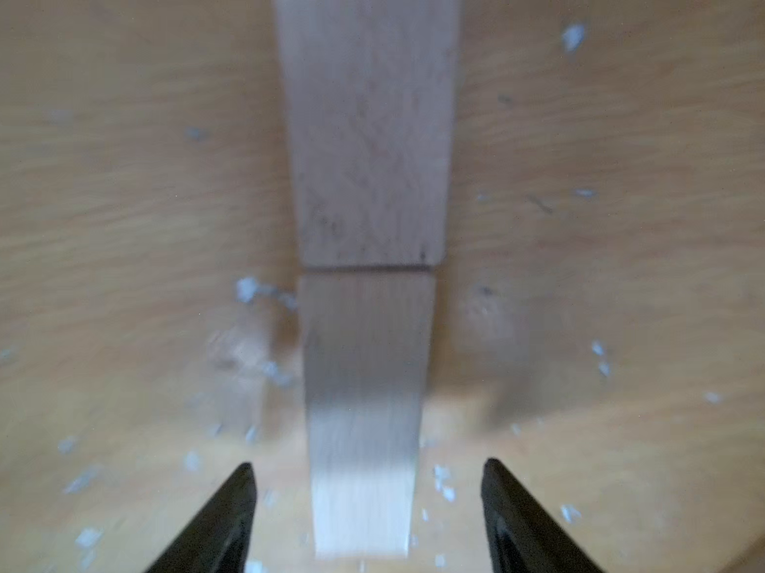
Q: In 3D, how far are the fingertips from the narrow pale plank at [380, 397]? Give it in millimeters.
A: approximately 28 mm
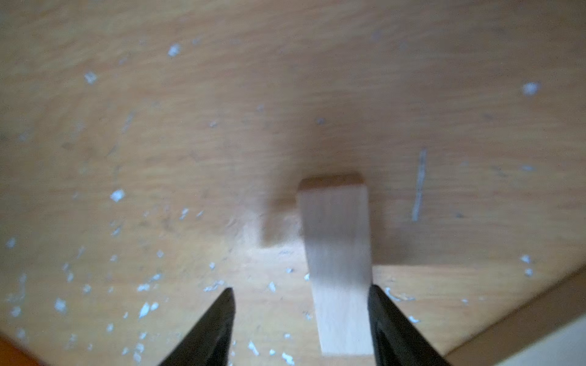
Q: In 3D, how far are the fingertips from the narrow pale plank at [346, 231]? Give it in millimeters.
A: approximately 38 mm
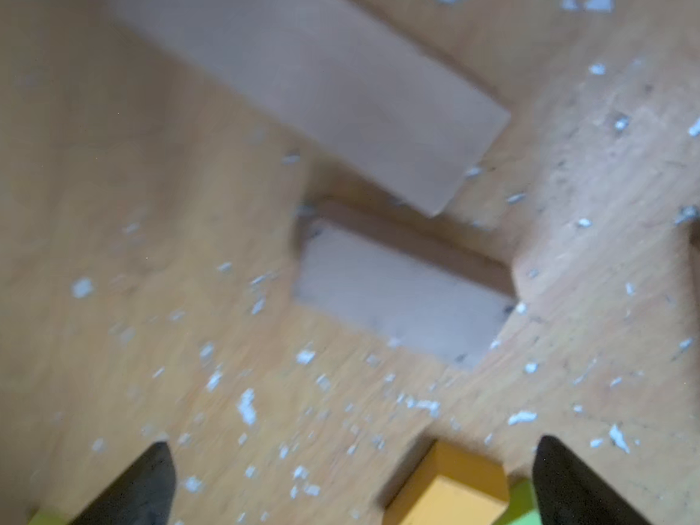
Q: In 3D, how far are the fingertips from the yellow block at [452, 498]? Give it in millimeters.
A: approximately 76 mm
